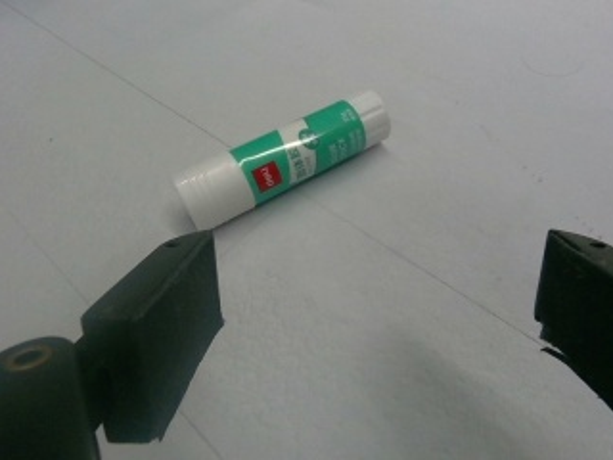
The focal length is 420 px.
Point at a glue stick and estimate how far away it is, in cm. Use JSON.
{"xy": [284, 160], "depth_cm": 17.2}
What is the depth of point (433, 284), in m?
0.16
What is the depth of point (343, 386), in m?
0.14
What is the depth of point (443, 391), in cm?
13.5
